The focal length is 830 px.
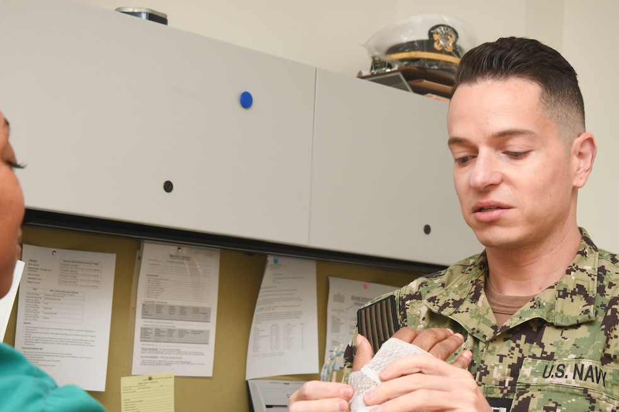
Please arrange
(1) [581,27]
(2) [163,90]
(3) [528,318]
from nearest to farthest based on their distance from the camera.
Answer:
(3) [528,318]
(2) [163,90]
(1) [581,27]

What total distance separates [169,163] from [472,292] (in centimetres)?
66

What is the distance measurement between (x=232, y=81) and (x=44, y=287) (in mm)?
609

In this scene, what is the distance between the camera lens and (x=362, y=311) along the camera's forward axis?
4.98 feet

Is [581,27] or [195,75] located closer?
[195,75]

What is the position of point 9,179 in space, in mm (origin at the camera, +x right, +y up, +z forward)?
(-251, 22, 690)

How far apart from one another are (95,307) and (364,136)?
0.77m

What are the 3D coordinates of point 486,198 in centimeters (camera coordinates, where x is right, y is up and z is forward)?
(28, 1, 134)

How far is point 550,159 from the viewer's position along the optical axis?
134 cm

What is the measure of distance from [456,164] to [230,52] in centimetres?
63

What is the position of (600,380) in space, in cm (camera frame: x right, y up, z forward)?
(42, -25, 119)

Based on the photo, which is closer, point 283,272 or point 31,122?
point 31,122

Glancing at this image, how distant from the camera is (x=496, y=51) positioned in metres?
1.43

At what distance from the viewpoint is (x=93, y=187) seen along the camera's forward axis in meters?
1.57

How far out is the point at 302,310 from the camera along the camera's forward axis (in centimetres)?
220

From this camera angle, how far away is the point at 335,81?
2021 millimetres

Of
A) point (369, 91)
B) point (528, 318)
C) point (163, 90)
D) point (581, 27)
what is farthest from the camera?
point (581, 27)

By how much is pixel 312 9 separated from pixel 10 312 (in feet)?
4.36

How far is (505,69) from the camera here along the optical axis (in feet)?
4.58

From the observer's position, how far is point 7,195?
68 centimetres

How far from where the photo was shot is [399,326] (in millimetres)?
1443

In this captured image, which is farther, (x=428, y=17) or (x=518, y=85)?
(x=428, y=17)

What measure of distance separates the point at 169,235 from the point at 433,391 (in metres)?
0.93
